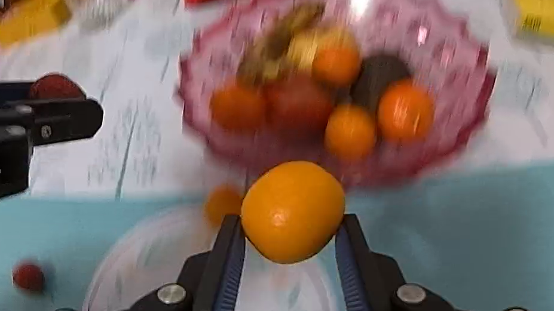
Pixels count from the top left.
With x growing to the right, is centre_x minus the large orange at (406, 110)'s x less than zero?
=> Yes.
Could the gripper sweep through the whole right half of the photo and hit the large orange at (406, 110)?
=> Yes.
